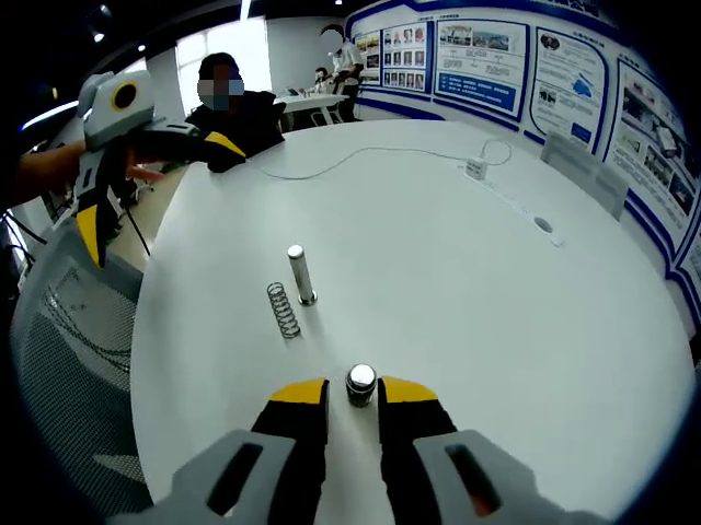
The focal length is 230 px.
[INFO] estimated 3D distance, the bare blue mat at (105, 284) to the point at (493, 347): Not in view
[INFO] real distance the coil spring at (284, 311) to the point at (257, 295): 3.7 cm
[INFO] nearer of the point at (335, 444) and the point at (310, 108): The point at (335, 444)
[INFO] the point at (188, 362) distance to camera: 15.3 cm
